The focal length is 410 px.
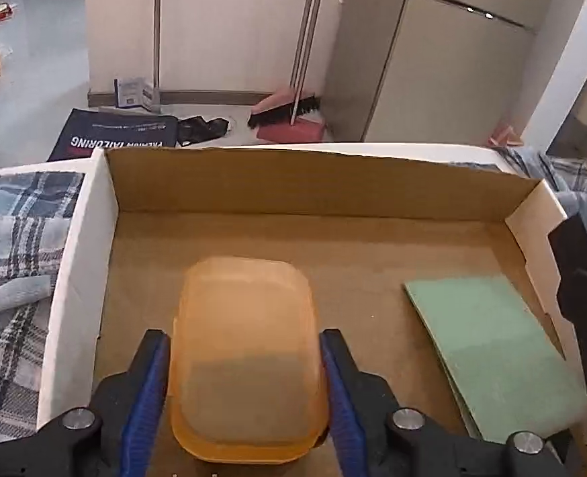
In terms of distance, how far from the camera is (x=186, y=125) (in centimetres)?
144.4

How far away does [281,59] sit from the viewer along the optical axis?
150.5 centimetres

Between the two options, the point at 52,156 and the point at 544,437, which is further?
the point at 52,156

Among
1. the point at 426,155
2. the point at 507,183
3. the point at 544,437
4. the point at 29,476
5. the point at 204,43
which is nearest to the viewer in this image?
the point at 29,476

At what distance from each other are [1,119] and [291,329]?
1783 millimetres

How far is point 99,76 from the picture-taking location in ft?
4.58

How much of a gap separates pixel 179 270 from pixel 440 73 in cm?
123.3

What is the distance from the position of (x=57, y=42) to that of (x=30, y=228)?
233.8cm

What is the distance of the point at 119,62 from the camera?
136.4cm

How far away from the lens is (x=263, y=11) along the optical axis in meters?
1.34

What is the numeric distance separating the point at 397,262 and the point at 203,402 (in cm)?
13.4

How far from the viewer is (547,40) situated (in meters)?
1.27

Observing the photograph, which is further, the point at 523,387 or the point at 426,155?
the point at 426,155

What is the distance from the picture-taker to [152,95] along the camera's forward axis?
57.27 inches

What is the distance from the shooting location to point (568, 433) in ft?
0.47

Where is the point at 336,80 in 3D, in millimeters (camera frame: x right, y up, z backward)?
(176, 598, -1495)

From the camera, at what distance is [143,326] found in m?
0.15

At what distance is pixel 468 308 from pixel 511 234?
83mm

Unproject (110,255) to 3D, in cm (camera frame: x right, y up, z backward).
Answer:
(-7.9, -0.8, -16.6)

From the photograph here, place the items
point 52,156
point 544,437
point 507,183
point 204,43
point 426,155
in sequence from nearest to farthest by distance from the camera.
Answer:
point 544,437 < point 507,183 < point 426,155 < point 52,156 < point 204,43

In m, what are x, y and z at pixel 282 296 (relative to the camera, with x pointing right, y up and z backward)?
(-0.003, -0.016, -0.116)

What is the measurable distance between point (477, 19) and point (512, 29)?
14.9cm
